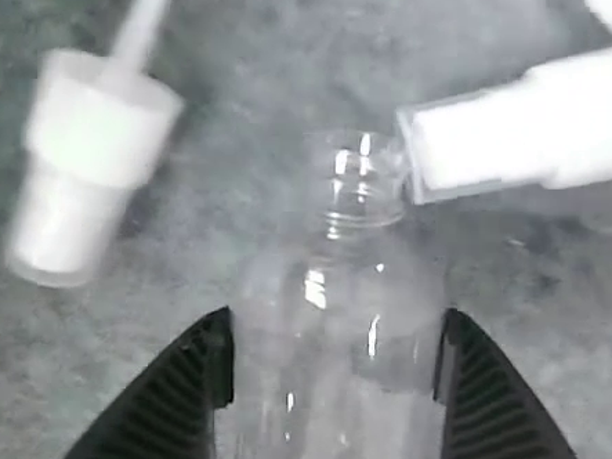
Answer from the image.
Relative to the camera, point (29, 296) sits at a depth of 16cm.
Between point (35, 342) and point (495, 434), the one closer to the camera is point (495, 434).
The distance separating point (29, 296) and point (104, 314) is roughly 2cm.
